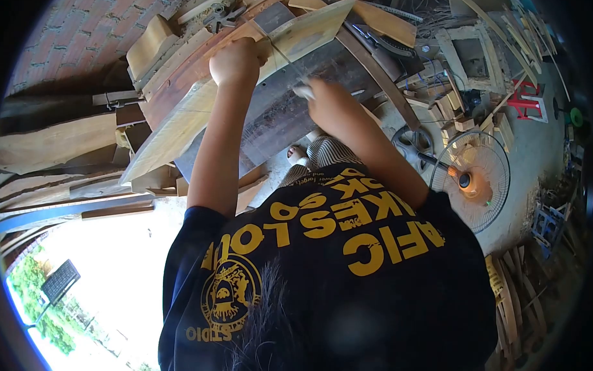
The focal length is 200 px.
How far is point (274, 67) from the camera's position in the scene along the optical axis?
16.99 inches

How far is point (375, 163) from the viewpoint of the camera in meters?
0.27

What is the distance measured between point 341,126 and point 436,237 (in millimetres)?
189

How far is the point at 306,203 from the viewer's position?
248 mm

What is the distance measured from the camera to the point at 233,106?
25.5 cm

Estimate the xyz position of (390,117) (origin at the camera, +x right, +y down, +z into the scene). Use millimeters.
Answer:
(665, -478, 1231)

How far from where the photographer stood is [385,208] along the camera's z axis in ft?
0.66

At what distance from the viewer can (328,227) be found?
0.20 m

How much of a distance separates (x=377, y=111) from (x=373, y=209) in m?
1.22

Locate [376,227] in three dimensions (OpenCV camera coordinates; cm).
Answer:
(8.0, 4.2, 18.5)

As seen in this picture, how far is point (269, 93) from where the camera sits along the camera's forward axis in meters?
0.53

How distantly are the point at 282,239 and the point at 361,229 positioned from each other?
0.08 metres

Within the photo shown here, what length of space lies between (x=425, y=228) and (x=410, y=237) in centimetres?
3.2

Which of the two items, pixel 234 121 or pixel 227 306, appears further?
pixel 234 121

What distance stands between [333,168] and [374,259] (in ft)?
0.84

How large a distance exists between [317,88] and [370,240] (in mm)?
225

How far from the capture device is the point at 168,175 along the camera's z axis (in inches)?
36.76

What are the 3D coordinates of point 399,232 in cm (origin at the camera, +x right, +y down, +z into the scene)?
(10.5, 4.8, 17.9)

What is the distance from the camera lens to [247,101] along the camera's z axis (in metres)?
0.28
